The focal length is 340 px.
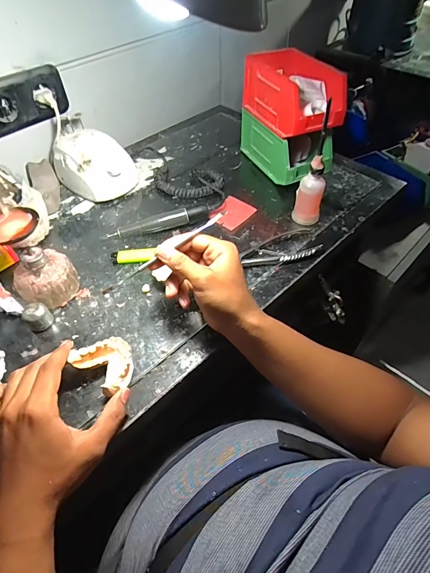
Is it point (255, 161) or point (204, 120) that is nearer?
point (255, 161)

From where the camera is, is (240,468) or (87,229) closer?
(240,468)

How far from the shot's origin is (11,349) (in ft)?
1.41

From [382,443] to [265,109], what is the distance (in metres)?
0.53

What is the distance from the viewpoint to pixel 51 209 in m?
0.58

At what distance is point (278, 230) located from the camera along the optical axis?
552mm

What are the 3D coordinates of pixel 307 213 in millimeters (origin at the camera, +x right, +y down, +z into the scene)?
(148, -116, 549)

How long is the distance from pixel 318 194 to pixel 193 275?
26.7 centimetres

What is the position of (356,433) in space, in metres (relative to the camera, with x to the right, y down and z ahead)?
(0.169, 0.176, 0.411)

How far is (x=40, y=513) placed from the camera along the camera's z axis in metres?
0.29

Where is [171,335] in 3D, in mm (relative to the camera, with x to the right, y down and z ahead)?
(-56, 62, 436)

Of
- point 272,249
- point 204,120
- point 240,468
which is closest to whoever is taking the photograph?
point 240,468

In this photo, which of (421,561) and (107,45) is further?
(107,45)

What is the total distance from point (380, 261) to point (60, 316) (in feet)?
1.99

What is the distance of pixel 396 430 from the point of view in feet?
1.30

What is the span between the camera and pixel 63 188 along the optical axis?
2.100 ft

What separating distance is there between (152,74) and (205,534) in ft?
2.68

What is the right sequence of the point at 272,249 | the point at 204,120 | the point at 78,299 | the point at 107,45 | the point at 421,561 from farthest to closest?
the point at 204,120, the point at 107,45, the point at 272,249, the point at 78,299, the point at 421,561

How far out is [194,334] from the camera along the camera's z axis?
0.44 m

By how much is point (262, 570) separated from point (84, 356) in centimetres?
26.2

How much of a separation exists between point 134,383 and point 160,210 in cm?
30.7

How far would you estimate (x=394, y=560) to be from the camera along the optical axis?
222mm

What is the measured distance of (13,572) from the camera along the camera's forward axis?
0.882ft
